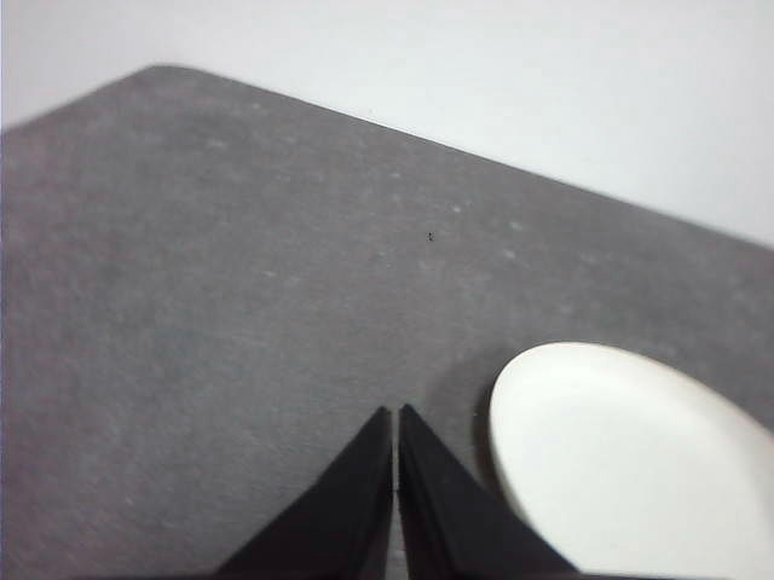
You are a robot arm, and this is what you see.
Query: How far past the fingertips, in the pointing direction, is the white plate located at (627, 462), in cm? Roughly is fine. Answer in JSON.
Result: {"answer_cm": 16}
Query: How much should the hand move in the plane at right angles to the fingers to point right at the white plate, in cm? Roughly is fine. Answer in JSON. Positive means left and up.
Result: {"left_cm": -13, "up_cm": -13}
